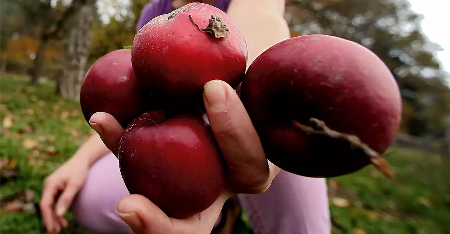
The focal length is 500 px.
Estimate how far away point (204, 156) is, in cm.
24.2
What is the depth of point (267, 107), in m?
0.246
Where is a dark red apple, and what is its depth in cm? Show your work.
Location: (322, 106)
Edge pixels: (247, 75), (395, 134)
Apparent span = sqrt((395 - 247)**2 + (134 - 75)**2) = 159 px
Actual span ~ 7.5 cm
Distance = focal length * actual span / apparent span = 500 * 7.5 / 159 = 23.6 cm
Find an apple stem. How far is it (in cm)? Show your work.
Location: (348, 139)
Edge pixels: (293, 120), (393, 174)
Apparent span = sqrt((393 - 293)**2 + (174 - 120)**2) = 114 px
Actual span ~ 5.2 cm
Distance = focal length * actual span / apparent span = 500 * 5.2 / 114 = 22.8 cm
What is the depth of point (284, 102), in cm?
24.1
